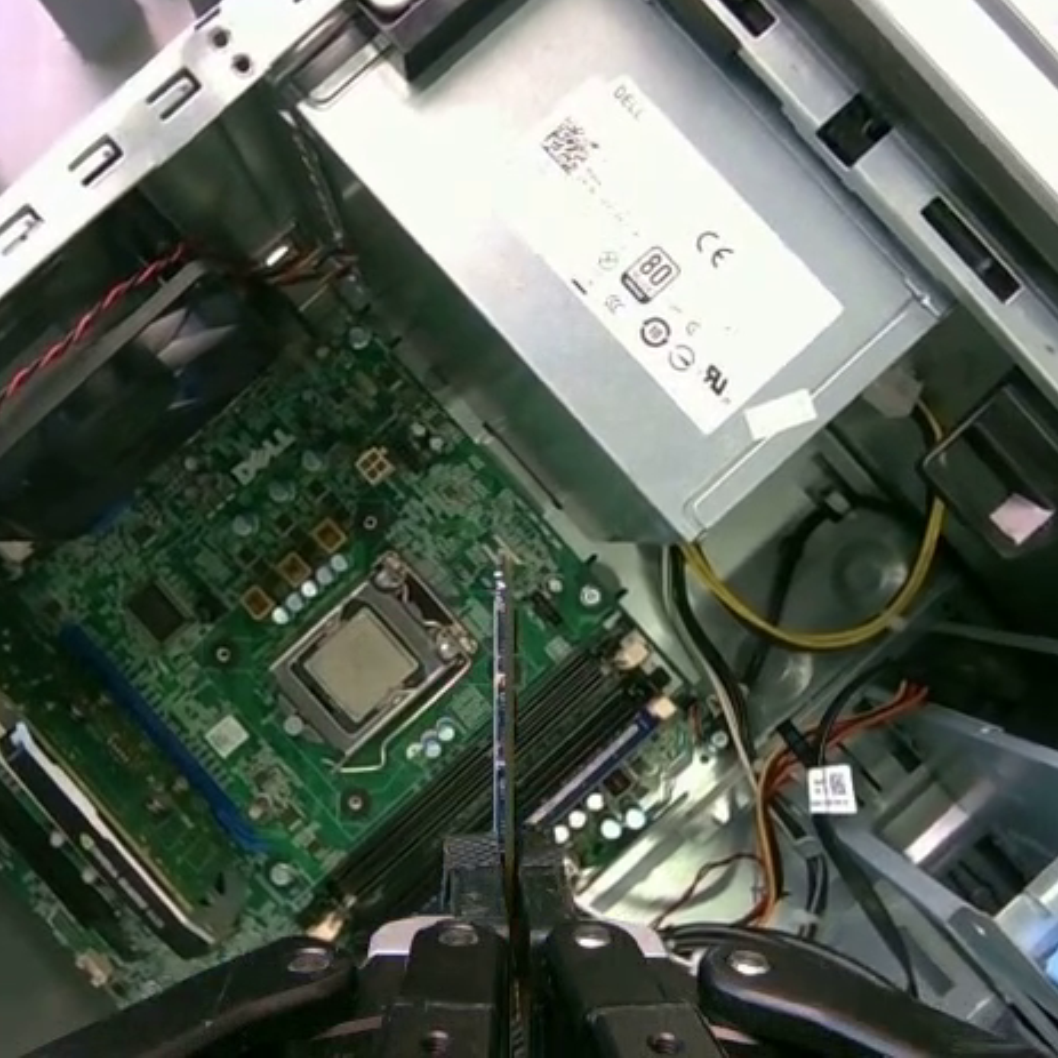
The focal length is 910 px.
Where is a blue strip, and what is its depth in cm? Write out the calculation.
Location: (76, 640)
Edge pixels: (65, 627), (261, 851)
Span in the image = sqrt((261 - 65)^2 + (851 - 627)^2) = 298 px
Physical span ≈ 11.1 cm
Depth = focal length * physical span / span in the image = 910 * 11.1 / 298 = 33.9 cm
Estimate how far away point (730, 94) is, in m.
0.204
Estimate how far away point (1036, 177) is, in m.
0.185
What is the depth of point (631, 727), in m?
0.323
